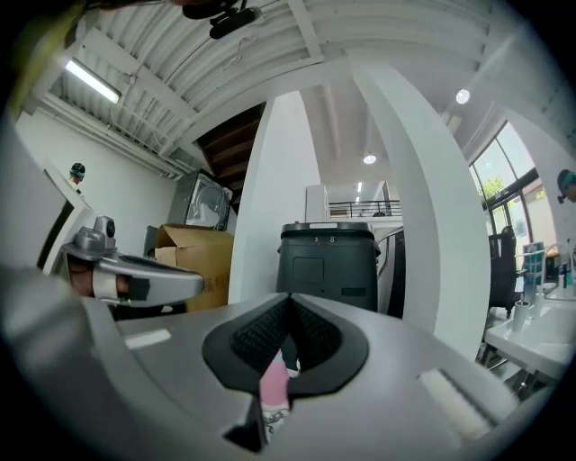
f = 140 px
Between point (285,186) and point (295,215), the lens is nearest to point (285,186).
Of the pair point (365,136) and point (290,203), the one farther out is point (365,136).
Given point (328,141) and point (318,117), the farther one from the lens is point (328,141).
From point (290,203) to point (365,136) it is 522cm.
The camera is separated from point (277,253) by 107cm.
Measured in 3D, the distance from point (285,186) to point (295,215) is 35cm.
